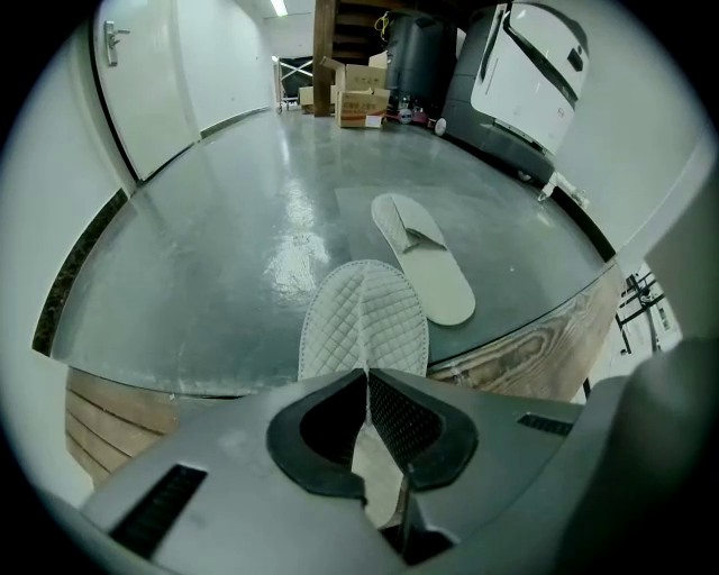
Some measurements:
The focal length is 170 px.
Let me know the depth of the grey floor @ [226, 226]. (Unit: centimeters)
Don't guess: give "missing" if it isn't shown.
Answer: approximately 26.5 cm
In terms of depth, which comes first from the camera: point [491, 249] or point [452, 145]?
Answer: point [491, 249]
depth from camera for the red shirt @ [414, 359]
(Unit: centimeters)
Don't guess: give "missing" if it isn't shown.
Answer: missing
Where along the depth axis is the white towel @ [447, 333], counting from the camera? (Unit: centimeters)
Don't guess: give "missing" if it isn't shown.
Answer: missing
